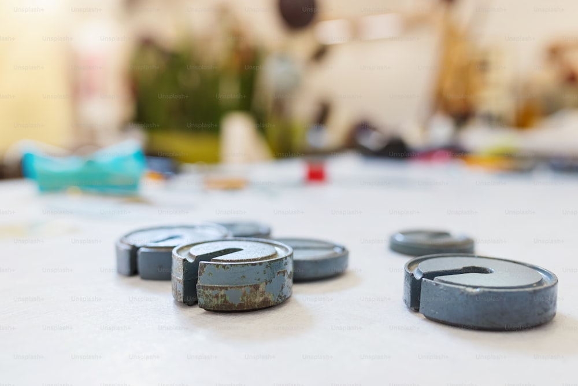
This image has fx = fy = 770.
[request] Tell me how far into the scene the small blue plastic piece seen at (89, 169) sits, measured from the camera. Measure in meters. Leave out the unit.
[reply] 0.764
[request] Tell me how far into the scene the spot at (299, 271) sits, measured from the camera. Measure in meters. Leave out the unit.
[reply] 0.456
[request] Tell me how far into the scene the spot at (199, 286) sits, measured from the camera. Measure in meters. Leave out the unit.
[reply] 0.415
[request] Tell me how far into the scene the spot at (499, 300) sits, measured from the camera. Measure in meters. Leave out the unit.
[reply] 0.391
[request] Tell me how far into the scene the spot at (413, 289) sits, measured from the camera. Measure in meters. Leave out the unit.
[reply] 0.417
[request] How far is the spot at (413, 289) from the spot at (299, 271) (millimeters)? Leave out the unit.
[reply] 73
